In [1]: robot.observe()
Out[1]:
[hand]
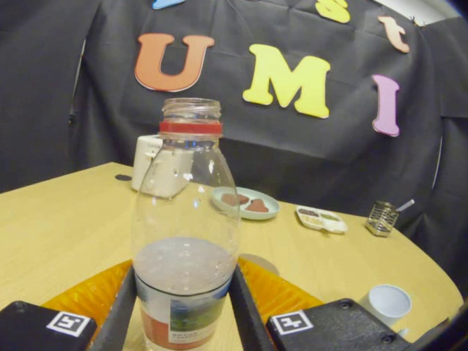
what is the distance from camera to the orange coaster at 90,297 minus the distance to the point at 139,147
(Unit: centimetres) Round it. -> Approximately -44 centimetres
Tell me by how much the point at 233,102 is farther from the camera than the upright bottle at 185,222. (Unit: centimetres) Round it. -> Approximately 69 centimetres
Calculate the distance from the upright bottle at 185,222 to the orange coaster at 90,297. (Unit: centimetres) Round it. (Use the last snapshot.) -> Approximately 7 centimetres
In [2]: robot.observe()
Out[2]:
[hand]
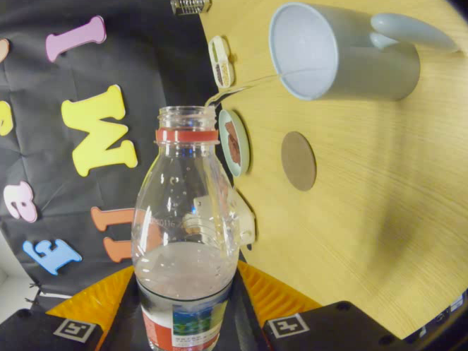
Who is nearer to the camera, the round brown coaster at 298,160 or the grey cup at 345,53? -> The grey cup
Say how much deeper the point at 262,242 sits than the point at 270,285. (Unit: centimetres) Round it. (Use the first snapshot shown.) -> Approximately 35 centimetres
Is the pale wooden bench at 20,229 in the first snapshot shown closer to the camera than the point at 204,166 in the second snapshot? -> No
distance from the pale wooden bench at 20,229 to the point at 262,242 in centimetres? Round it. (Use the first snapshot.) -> Approximately 46 centimetres
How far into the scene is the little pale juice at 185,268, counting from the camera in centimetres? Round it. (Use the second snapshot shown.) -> Approximately 10 centimetres
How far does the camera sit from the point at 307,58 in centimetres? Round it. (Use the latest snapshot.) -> Approximately 15 centimetres
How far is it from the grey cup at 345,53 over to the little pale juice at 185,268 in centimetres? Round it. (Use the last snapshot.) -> Approximately 17 centimetres
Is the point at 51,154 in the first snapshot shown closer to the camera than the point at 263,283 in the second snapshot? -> No
